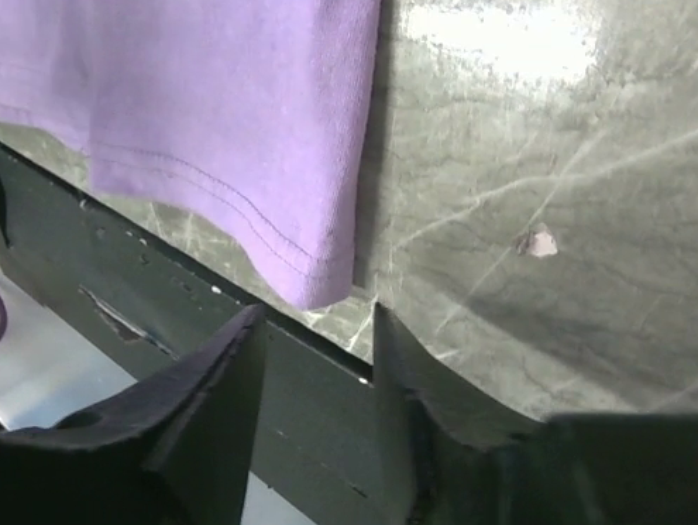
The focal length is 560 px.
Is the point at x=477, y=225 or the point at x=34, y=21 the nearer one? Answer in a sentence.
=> In this photo, of the point at x=477, y=225 and the point at x=34, y=21, the one closer to the camera is the point at x=477, y=225.
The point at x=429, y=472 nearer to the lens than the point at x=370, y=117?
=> Yep.
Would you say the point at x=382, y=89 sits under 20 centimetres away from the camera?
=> Yep.
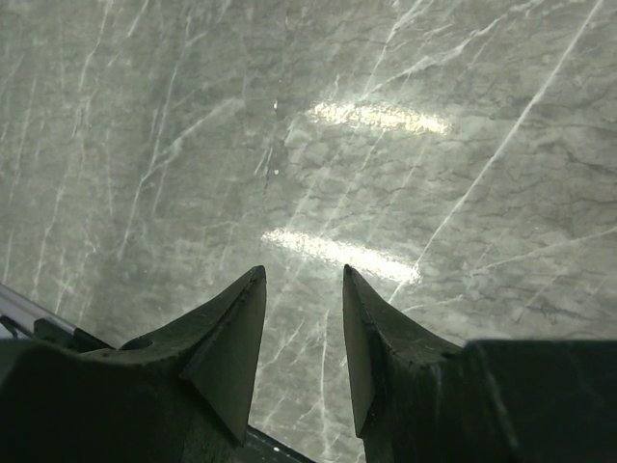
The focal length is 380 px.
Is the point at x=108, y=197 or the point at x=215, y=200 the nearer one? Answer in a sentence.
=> In this photo, of the point at x=108, y=197 and the point at x=215, y=200, the one closer to the camera is the point at x=215, y=200.
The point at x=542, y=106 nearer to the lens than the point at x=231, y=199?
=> Yep.
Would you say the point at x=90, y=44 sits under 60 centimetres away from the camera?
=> Yep.
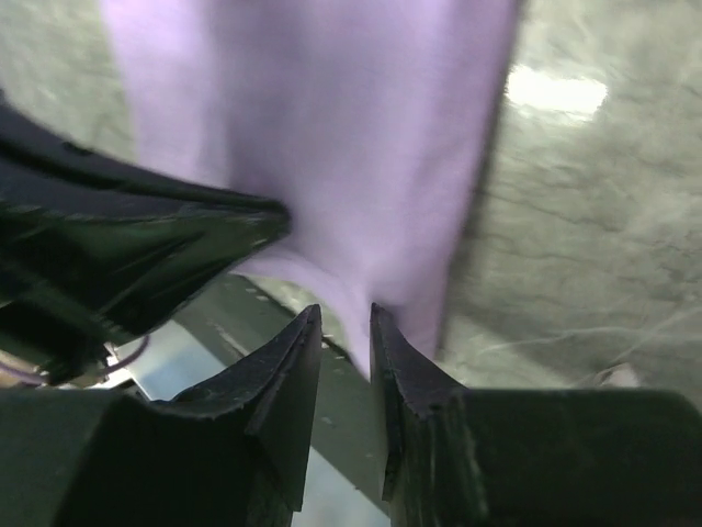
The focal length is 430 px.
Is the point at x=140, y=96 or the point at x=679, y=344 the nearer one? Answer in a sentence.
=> In this photo, of the point at x=140, y=96 and the point at x=679, y=344, the one closer to the camera is the point at x=679, y=344.
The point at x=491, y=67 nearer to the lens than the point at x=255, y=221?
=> Yep.
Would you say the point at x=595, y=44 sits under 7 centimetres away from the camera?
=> Nope.
